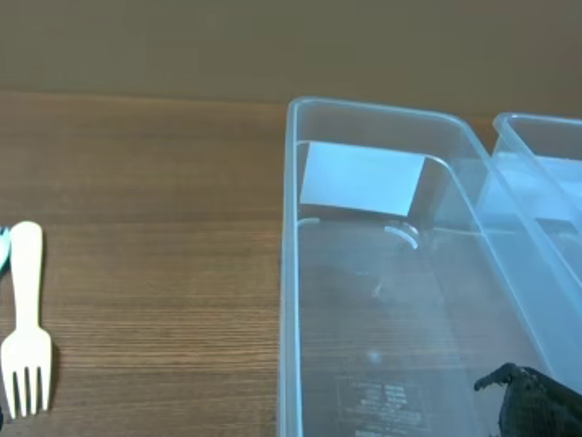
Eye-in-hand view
What's the camera depth reading for the point at (98, 10)?
A. 14.4 inches
B. 20.8 inches

B. 20.8 inches

Can you tell if the point at (274, 390) is closer to the camera than the point at (250, 276)?
A. Yes
B. No

A. Yes

Distance, the point at (455, 152) to the point at (356, 131)?
A. 1.7 inches
B. 2.9 inches
C. 1.0 inches
D. 5.1 inches

B. 2.9 inches

Give the depth of the point at (455, 152) relative to the camera.
A. 4.4 inches
B. 8.3 inches
C. 15.7 inches

C. 15.7 inches

